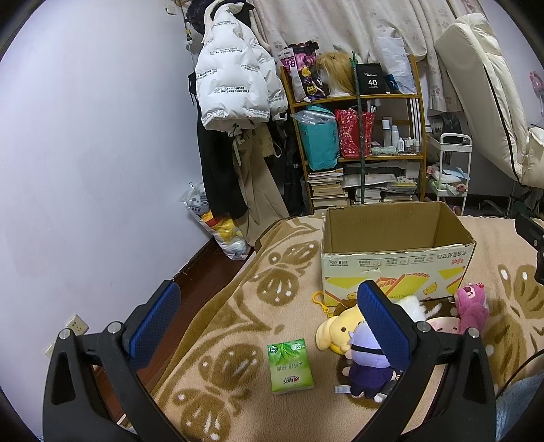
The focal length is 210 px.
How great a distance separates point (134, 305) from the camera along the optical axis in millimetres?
836

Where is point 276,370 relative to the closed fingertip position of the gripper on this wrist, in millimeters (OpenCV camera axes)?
(10, 160, 93)

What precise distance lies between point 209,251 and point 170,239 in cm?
30.9

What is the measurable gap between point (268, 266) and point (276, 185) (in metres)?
0.791

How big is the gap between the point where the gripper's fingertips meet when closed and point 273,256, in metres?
0.377

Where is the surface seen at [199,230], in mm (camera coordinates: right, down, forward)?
(-426, 52, 1235)

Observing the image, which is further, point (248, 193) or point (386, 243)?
point (248, 193)

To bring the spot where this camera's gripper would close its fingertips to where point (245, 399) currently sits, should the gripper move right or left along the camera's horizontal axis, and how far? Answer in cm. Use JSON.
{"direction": "left", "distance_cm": 3.3}

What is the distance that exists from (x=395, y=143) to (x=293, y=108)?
60.0cm

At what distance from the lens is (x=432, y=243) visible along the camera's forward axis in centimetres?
34.6

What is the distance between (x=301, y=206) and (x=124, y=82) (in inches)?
48.86

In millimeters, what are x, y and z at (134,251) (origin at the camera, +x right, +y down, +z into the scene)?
(-650, 146, 858)

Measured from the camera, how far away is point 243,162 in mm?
1020

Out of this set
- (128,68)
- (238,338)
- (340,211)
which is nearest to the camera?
(238,338)

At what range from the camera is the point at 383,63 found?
713 mm

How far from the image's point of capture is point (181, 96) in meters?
1.014

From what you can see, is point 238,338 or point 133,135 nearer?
point 238,338

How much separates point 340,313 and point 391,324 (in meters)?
0.247

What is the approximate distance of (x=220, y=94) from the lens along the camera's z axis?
64.8cm

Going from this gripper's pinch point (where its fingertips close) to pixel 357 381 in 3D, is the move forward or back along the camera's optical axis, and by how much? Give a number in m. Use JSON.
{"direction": "forward", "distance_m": 0.045}

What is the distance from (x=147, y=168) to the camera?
35.30 inches

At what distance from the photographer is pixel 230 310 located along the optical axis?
375 mm

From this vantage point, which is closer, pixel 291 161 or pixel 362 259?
pixel 362 259

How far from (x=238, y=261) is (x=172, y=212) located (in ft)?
1.598

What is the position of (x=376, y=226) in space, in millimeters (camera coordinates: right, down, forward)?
(208, 9, 370)

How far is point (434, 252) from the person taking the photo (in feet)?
0.699

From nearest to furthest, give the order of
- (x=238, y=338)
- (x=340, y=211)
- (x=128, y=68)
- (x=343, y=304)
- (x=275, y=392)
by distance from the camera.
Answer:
1. (x=275, y=392)
2. (x=343, y=304)
3. (x=238, y=338)
4. (x=340, y=211)
5. (x=128, y=68)
